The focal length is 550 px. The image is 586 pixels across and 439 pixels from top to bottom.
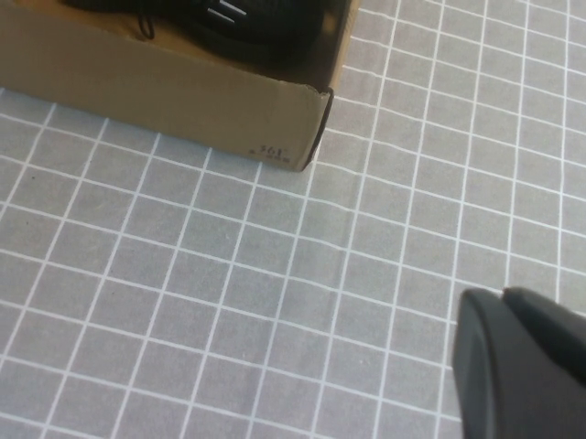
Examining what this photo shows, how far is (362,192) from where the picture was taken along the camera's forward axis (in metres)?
0.509

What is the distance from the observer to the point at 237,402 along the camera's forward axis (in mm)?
425

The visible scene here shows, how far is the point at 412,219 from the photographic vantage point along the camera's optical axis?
19.93 inches

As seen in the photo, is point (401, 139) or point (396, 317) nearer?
point (396, 317)

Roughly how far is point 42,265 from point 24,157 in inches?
3.97

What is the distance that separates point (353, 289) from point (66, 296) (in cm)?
23.4

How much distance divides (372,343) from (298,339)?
0.202 ft

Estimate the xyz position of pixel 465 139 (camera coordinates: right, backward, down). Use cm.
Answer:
(17.8, -54.8, -8.6)

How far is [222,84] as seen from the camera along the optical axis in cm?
40.8

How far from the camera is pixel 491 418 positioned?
97 mm

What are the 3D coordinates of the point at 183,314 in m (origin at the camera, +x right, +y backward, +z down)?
(-0.082, -0.445, 0.071)

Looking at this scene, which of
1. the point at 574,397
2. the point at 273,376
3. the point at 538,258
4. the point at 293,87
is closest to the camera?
the point at 574,397

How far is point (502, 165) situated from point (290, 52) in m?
0.236

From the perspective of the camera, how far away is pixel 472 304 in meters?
0.110

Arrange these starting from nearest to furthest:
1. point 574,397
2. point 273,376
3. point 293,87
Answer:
point 574,397, point 293,87, point 273,376

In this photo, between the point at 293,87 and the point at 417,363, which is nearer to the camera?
the point at 293,87

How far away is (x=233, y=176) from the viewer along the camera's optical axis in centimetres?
49.8

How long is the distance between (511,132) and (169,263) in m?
0.361

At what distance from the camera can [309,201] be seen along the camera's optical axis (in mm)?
499

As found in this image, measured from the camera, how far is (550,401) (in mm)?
76

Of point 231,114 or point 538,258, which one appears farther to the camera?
point 538,258

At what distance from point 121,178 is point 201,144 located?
78mm

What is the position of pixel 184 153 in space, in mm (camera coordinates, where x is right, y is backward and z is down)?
(-92, -500, -66)
